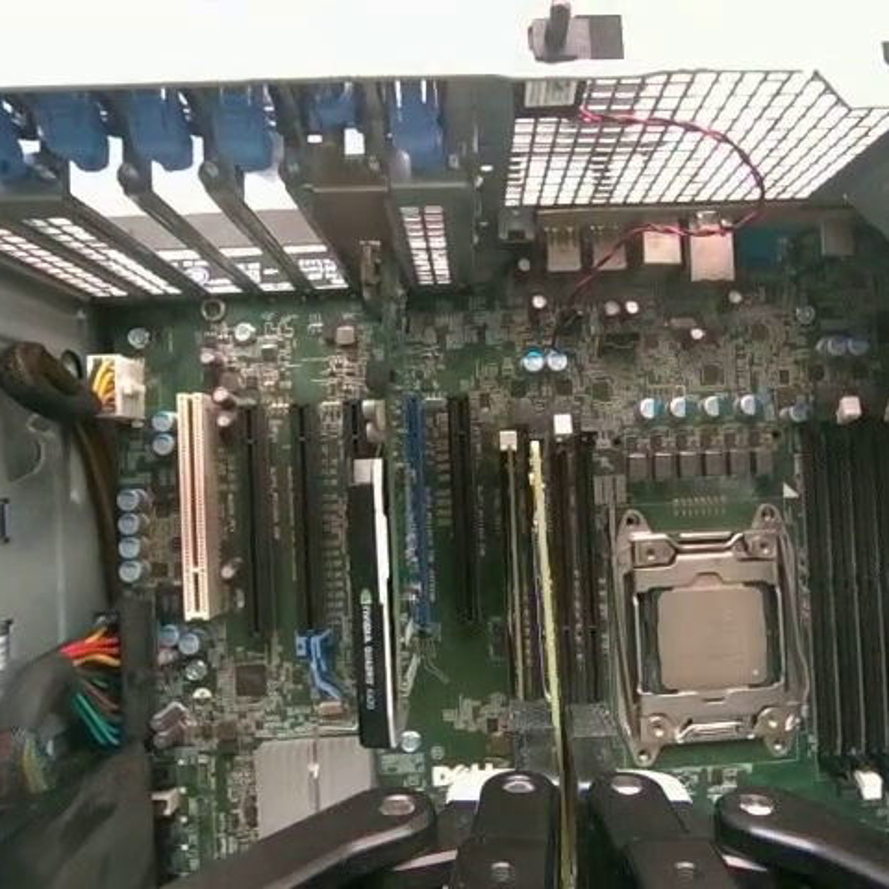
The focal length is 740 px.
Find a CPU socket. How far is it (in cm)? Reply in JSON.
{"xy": [713, 665], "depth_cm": 29.1}
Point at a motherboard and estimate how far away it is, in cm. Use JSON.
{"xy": [438, 528], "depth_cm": 29.4}
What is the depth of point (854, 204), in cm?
25.7
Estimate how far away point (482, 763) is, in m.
0.29
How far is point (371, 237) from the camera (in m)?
0.22
